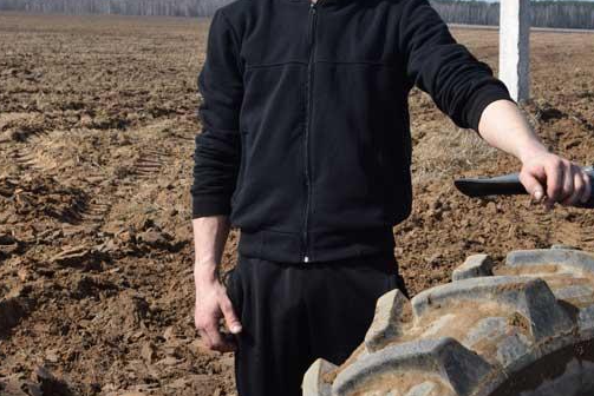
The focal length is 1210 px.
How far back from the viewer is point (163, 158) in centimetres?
1056

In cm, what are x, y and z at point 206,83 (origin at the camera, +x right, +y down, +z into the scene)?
(-28, -35, 372)

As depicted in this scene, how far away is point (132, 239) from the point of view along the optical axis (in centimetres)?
766

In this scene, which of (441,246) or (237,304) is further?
(441,246)

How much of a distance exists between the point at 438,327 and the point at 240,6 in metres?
1.34

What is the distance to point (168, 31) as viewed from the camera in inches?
1614

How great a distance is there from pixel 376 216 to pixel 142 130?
8878 millimetres

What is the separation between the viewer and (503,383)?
8.46 feet

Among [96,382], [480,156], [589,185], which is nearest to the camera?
[589,185]

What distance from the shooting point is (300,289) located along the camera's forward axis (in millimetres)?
3495

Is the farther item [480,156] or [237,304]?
[480,156]

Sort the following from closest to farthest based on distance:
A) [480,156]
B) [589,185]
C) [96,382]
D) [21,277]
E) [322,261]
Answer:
[589,185], [322,261], [96,382], [21,277], [480,156]

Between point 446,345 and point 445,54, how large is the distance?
100cm

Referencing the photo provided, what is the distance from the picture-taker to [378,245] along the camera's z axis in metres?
3.49

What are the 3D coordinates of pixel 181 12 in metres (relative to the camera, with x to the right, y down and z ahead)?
(-6.65, -10.71, 69.62)

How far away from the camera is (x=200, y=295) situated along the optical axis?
3.71 m

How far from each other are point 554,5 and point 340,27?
65.9 meters

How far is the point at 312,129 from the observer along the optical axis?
3435mm

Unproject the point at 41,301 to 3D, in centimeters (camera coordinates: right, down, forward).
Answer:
(-134, 54, 648)

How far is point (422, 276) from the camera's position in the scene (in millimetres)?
6825

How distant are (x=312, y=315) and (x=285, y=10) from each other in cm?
90

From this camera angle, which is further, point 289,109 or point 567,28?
point 567,28

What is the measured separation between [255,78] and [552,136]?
7.16 m
